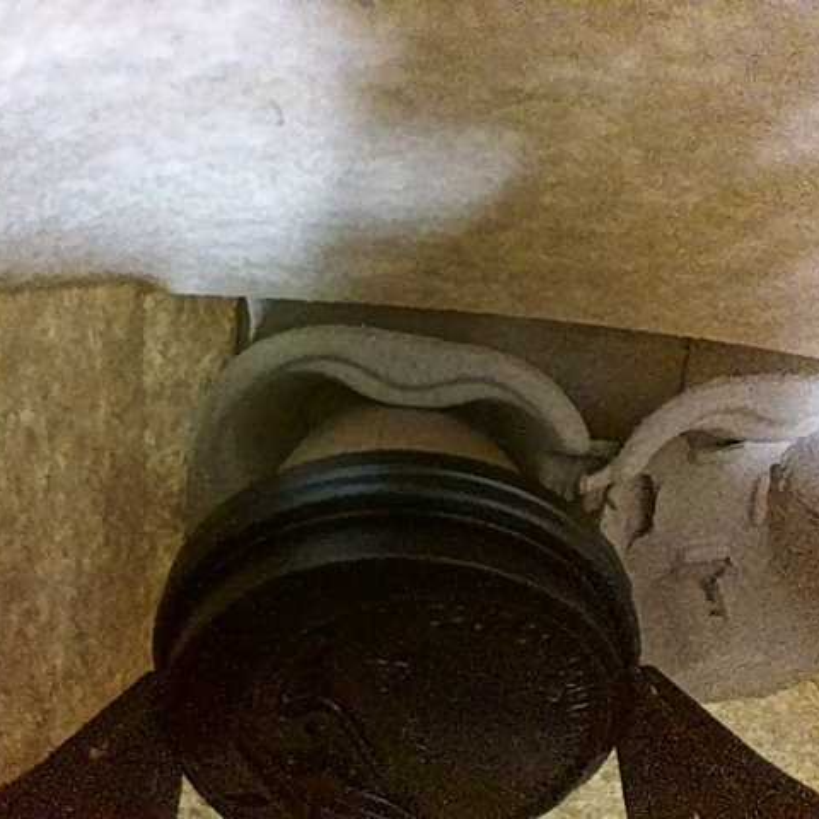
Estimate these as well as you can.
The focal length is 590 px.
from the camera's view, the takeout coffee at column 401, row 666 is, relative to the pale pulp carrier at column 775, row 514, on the left.
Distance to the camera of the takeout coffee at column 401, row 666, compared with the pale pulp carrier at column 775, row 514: closer.
